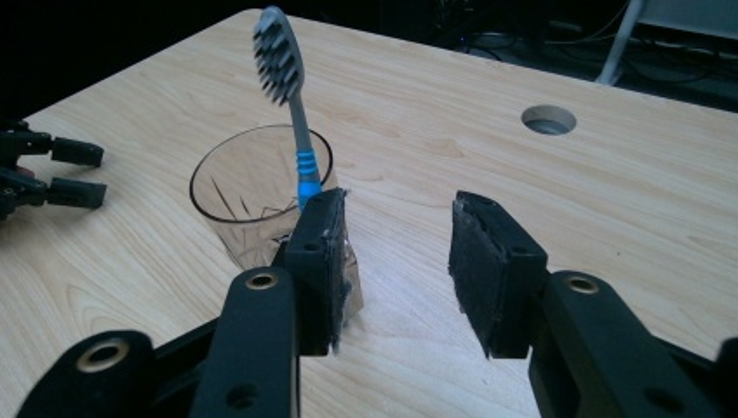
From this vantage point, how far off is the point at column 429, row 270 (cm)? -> 26.6
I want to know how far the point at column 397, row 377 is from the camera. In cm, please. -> 21.9
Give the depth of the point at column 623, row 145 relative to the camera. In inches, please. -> 13.1
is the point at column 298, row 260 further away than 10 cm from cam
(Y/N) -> N
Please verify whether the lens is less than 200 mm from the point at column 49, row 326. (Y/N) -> N
